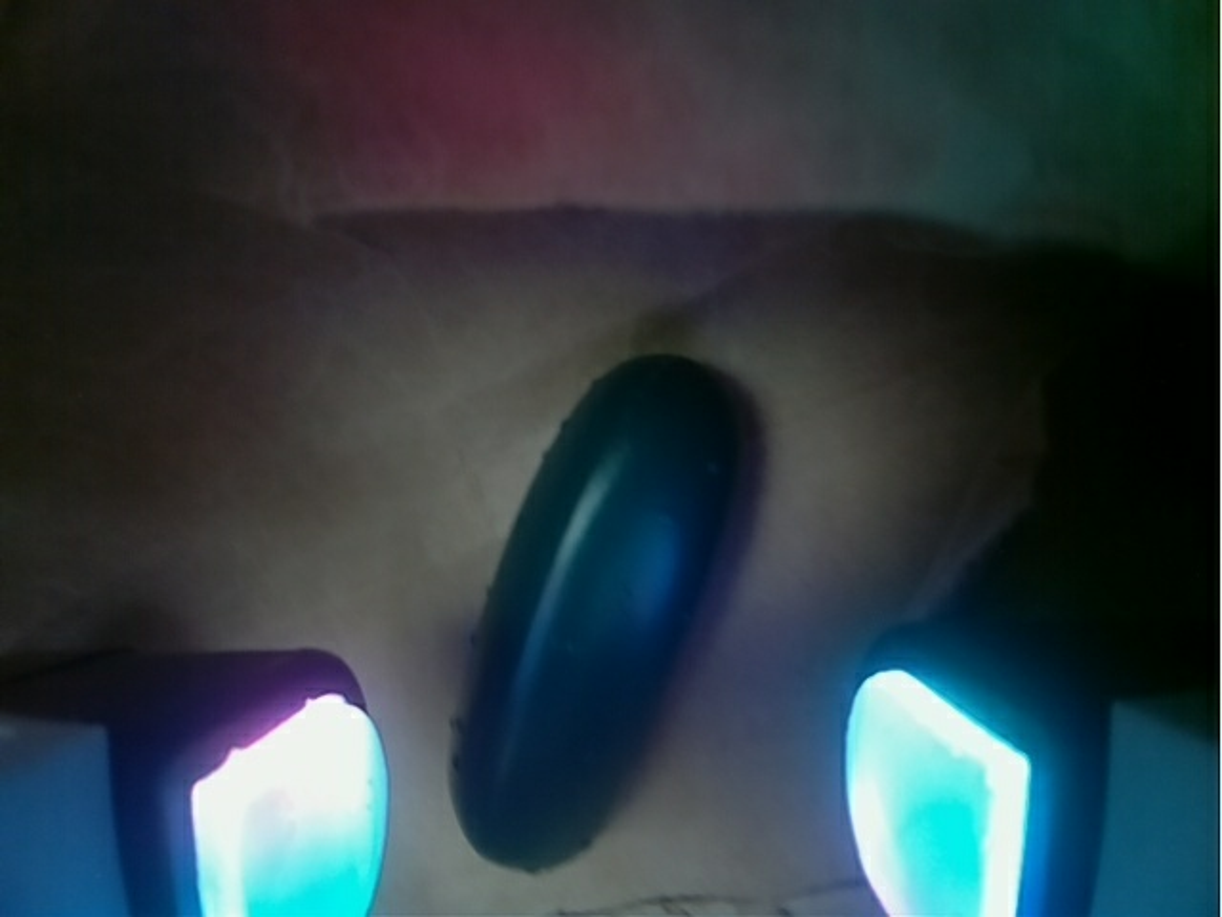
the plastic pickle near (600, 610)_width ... 2.3 centimeters
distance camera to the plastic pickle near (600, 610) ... 6.7 centimeters
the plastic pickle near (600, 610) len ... 6.5 centimeters
